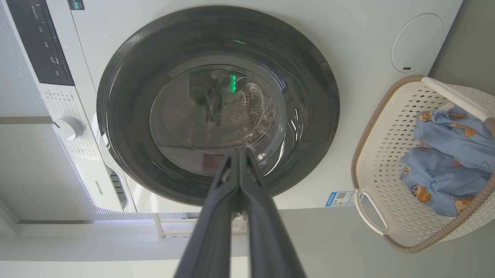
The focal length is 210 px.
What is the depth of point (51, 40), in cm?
33.7
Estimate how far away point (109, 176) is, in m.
0.536
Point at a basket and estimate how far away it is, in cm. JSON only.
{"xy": [417, 228], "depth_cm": 35.7}
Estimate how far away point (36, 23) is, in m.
0.322
